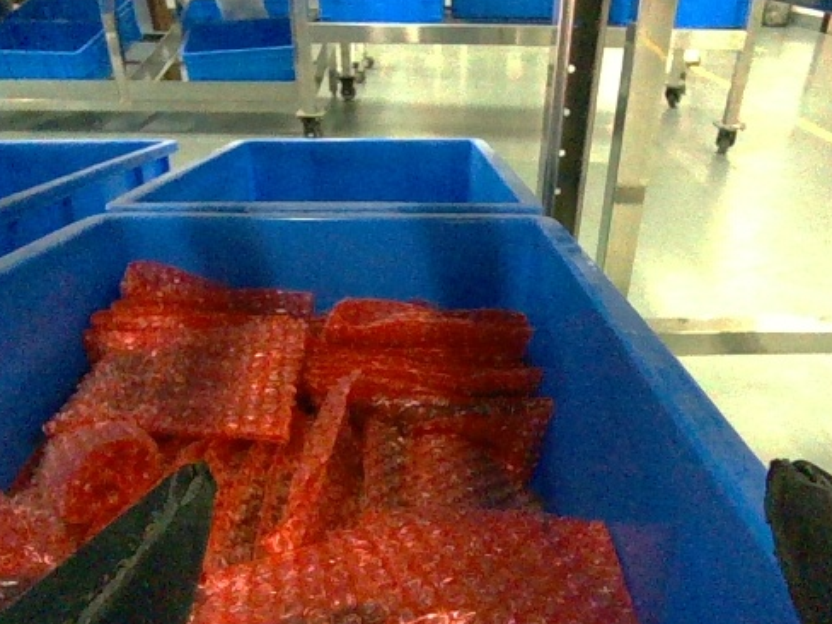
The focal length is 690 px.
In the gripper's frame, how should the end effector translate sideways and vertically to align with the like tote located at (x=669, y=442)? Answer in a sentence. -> Move the gripper 7.2 centimetres to the right and 7.6 centimetres down.
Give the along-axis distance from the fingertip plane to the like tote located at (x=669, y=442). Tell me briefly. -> 10.8 centimetres more.
